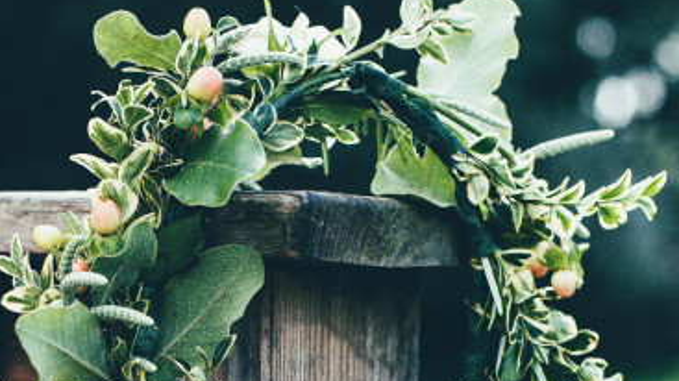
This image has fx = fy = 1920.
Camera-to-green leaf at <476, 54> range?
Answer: 58.8 cm
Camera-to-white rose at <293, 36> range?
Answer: 56.7 cm
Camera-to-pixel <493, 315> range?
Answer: 57.4 cm
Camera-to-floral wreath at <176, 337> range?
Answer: 54.8 cm
